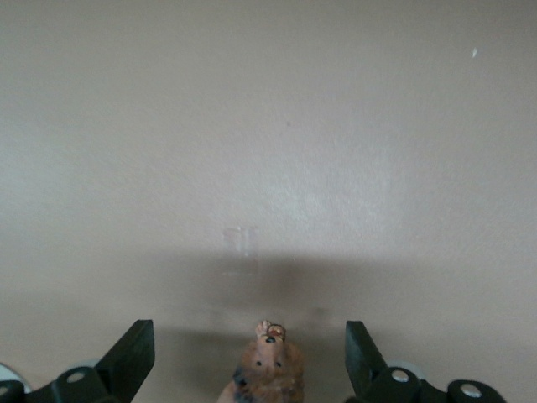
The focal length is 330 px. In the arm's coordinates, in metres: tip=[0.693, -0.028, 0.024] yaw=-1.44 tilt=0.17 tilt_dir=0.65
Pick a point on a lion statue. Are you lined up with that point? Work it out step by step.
Lion statue: at (271, 368)
Where the gripper would land: (259, 309)
Offset right in the picture ≈ 0.012 m
Offset up in the picture ≈ -0.011 m
Picture right, in the arm's axes = (cos(yaw), sin(yaw)) = (cos(-1.44), sin(-1.44)) = (0.130, -0.991)
Picture up, in the arm's axes = (-sin(yaw), cos(yaw)) = (0.991, 0.130)
Move = offset right * picture right + offset up * picture up = 0.012 * (0.130, -0.991) + (-0.011) * (0.991, 0.130) = (-0.009, -0.013) m
New position = tip + move = (0.693, -0.028) + (-0.009, -0.013) = (0.684, -0.041) m
Length of the move = sqrt((-0.009)^2 + (-0.013)^2) = 0.016 m
Lined up (within 0.02 m)? 0.016 < 0.02, so yes
